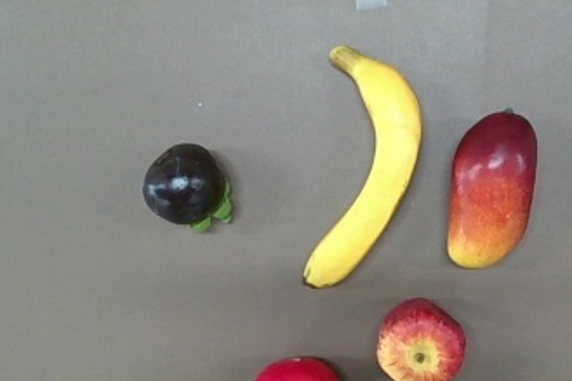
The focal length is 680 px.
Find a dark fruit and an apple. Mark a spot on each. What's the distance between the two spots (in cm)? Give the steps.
Dark fruit: at (186, 190), depth ≈ 50.5 cm
Apple: at (423, 341), depth ≈ 51.0 cm
Offset across the image ≈ 21.1 cm
Depth offset = 51.0 - 50.5 = 0.5 cm
Distance = sqrt(offset across the image^2 + depth offset^2) = sqrt(21.1^2 + 0.5^2) = 21.1 cm
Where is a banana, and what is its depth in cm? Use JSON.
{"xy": [388, 94], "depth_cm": 51.1}
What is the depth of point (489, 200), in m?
0.49
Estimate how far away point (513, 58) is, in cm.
53.0
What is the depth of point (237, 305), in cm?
57.2
